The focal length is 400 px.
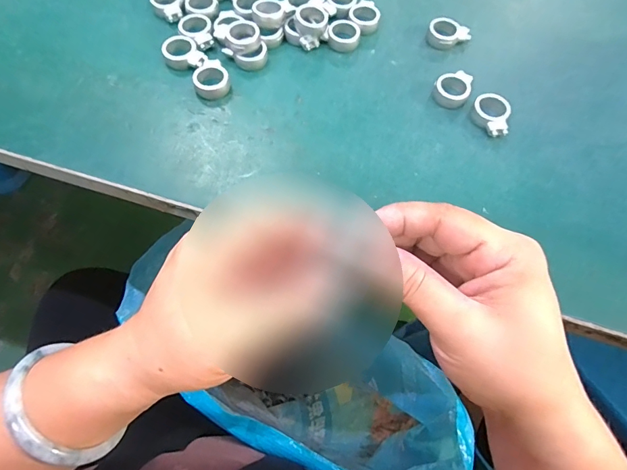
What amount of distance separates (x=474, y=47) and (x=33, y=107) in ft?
1.115

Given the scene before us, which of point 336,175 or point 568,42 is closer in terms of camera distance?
point 336,175

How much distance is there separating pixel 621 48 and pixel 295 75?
272 mm

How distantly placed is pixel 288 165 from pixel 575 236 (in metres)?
0.192

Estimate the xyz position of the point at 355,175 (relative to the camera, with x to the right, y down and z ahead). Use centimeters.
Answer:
(2.9, -4.0, 27.0)

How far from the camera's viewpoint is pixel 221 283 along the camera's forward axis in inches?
7.04

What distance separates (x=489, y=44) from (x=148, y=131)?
27.7 cm

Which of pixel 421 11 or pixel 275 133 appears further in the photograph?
pixel 421 11

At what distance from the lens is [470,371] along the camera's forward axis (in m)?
0.170

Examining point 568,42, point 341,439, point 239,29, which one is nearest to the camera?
point 239,29

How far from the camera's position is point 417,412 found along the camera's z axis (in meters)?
0.400

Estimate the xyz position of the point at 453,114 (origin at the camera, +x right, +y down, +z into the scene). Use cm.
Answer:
(10.4, -9.0, 29.8)

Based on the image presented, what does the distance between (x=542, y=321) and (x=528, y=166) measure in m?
0.149

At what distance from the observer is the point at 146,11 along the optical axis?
33.0 cm

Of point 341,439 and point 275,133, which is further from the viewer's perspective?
point 341,439

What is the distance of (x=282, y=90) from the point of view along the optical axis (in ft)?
0.991

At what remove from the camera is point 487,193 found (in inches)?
10.48

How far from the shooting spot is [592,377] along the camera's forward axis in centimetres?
45.9

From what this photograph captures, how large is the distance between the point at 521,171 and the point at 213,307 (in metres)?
0.225

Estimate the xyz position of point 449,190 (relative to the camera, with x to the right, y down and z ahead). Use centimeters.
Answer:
(9.1, -3.0, 26.7)

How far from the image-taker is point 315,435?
0.641m

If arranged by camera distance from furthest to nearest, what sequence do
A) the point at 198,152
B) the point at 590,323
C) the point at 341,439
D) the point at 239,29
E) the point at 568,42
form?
1. the point at 341,439
2. the point at 568,42
3. the point at 239,29
4. the point at 198,152
5. the point at 590,323

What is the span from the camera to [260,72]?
1.011 ft
